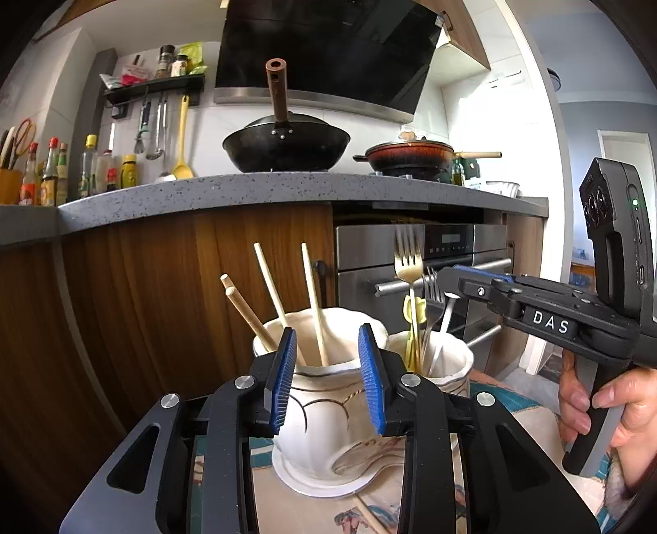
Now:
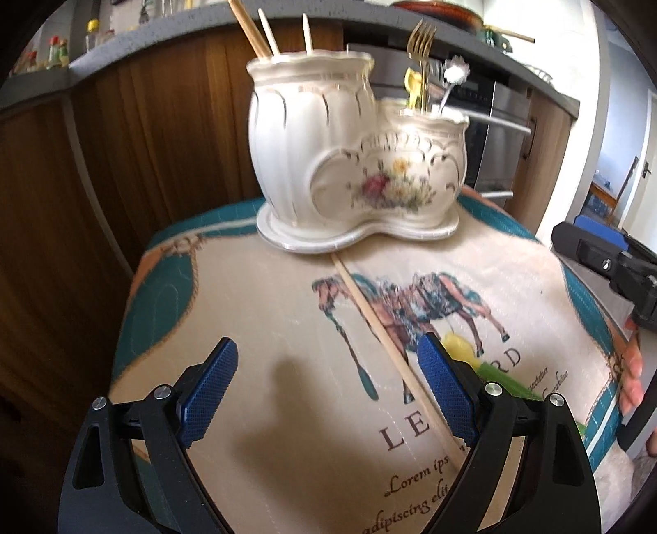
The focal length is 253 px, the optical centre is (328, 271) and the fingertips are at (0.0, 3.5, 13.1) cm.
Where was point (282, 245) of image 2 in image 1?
[305, 493]
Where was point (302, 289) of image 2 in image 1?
[326, 524]
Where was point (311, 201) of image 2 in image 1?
[331, 472]
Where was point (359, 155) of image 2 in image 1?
[376, 439]
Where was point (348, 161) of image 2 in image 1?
[366, 446]
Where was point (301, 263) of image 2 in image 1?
[321, 499]
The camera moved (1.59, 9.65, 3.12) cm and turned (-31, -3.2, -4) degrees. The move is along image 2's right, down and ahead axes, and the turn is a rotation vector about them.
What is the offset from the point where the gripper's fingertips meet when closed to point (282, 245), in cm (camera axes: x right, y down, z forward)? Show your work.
Same point in image 1: (305, 493)
Lens distortion: too large to triangulate
Depth by eye ≈ 18.5 cm
Right of the camera = (x − centre x) × depth / focal length = (282 − 328) × 18.5 / 253 = -3.4 cm
Down from the camera = (y − centre y) × depth / focal length = (245 − 271) × 18.5 / 253 = -1.9 cm
Offset = (right, down, depth) − fingertips = (-3.4, -1.9, 18.5) − (0.0, 3.5, 13.1) = (-3.4, -5.4, 5.4) cm
Would closing now pinch that exact spot? no
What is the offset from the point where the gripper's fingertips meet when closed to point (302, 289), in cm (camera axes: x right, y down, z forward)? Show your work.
Same point in image 1: (326, 524)
Lens distortion: too large to triangulate
Depth by eye ≈ 18.1 cm
Right of the camera = (x − centre x) × depth / focal length = (302 − 328) × 18.1 / 253 = -1.9 cm
Down from the camera = (y − centre y) × depth / focal length = (289 − 271) × 18.1 / 253 = 1.3 cm
Offset = (right, down, depth) − fingertips = (-1.9, 1.3, 18.1) − (0.0, 3.5, 13.1) = (-1.9, -2.2, 5.0) cm
Would closing now pinch that exact spot? no
